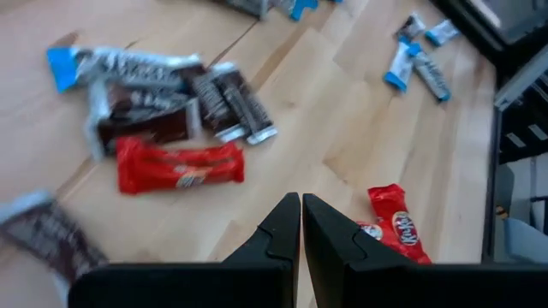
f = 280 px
To center the crumpled red wrapper located at (396,216) on the tool axis, the gripper moves ten centimetres to the right and eight centimetres down.
The gripper's remaining advance to be level with the crumpled red wrapper located at (396,216) is twelve centimetres.
The along-axis distance from the fingertips to the red bar located at (179,165) works out to eight centimetres.
The sideways correction needed to align the end effector with the red bar located at (179,165) is eight centimetres to the left.
